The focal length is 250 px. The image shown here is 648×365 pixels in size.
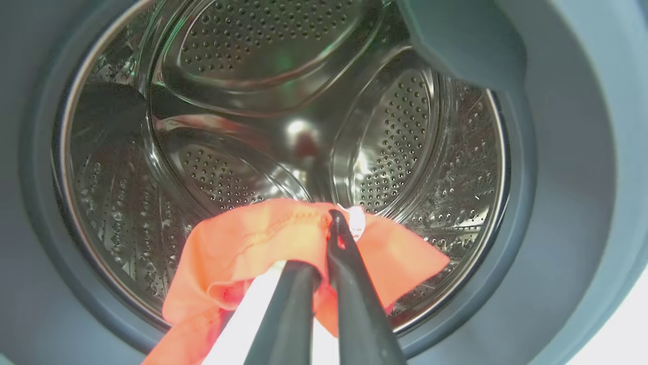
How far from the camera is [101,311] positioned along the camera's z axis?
19.7 cm

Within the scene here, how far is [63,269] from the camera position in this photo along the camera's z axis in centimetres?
17.7

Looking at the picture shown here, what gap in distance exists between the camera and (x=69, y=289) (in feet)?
0.580

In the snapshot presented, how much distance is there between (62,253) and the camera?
178mm

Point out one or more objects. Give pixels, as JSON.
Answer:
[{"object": "steel drum", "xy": [212, 101]}]

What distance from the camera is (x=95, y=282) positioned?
20.2 centimetres

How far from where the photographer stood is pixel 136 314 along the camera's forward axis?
0.223 meters

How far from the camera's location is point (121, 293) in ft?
0.728

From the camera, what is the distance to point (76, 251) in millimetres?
192
